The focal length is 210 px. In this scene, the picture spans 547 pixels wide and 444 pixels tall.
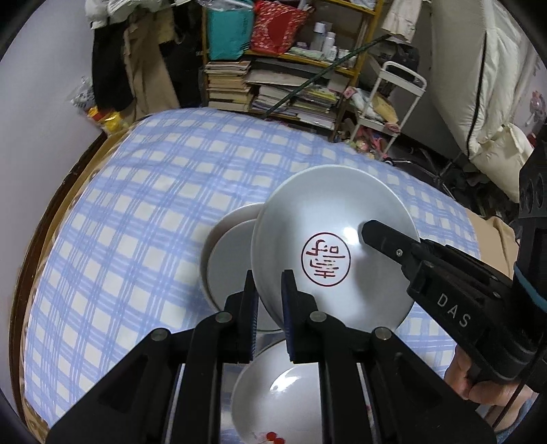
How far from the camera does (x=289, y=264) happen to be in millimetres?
142

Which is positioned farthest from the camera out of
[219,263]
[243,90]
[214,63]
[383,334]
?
[243,90]

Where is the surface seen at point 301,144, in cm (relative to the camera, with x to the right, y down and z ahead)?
(5.9, -15.0, 38.5)

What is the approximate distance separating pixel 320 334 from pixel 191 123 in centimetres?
44.2

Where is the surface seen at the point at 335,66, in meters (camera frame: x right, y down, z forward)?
(0.258, -0.620, 0.640)

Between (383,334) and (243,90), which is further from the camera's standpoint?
(243,90)

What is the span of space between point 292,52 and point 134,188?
843 millimetres

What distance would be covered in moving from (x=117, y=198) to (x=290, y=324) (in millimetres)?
338

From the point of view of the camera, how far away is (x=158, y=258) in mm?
244

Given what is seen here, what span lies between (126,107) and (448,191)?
169.7cm

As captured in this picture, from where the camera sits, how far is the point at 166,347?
0.188ft

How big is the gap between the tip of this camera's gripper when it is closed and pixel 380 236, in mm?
83

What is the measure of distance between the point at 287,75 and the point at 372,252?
95.7cm

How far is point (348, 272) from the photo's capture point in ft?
0.496

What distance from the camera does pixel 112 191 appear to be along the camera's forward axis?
0.940 ft

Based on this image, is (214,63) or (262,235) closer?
(262,235)

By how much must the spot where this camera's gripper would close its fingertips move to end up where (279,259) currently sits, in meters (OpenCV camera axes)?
(0.006, -0.011, 0.005)

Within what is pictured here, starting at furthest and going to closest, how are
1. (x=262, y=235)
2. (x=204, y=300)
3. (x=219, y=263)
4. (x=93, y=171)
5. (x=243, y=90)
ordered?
(x=243, y=90)
(x=93, y=171)
(x=204, y=300)
(x=219, y=263)
(x=262, y=235)

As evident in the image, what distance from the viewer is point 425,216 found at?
347 mm

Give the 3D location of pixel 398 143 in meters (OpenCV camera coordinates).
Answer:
(0.845, -0.520, 1.141)

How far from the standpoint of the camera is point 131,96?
675mm

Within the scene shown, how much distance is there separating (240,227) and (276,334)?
133 millimetres

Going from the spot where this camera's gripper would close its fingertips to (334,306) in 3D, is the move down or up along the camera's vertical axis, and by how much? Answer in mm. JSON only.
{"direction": "down", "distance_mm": 28}

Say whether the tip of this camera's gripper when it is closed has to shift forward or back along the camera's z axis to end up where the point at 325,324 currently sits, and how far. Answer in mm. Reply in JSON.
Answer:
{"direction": "back", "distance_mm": 59}

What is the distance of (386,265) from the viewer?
142mm

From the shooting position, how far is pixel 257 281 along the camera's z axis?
10.9 centimetres

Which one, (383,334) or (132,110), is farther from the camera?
(132,110)
